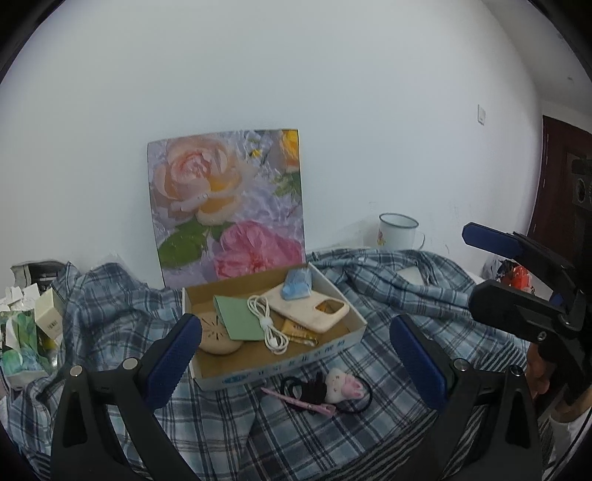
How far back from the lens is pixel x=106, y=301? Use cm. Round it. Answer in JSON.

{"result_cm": 28}

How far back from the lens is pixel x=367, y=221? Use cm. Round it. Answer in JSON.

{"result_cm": 62}

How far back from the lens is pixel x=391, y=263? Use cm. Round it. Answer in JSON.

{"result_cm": 48}

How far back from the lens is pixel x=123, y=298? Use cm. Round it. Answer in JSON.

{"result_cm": 30}

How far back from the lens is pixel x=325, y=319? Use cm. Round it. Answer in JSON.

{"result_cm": 30}

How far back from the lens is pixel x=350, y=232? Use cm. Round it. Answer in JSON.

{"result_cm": 61}

